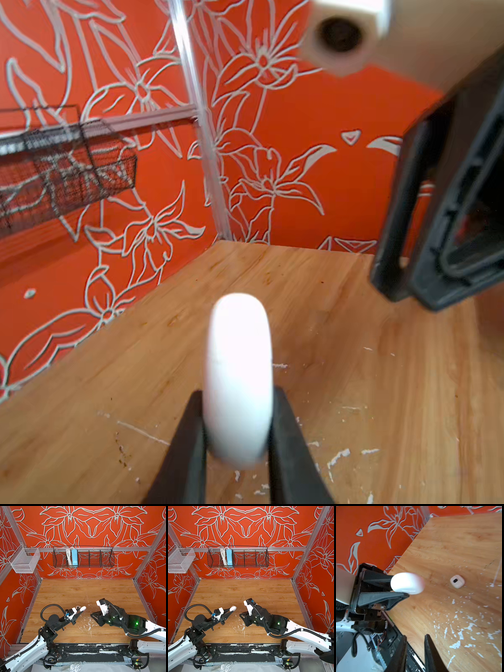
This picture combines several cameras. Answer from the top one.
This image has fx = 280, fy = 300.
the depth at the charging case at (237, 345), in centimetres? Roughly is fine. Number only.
8

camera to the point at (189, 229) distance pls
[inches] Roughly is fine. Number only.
35

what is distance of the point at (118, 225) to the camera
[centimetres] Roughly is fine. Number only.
68

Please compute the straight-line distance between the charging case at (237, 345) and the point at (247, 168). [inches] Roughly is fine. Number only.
33

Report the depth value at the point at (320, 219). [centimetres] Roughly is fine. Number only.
82

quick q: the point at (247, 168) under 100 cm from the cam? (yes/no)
Yes

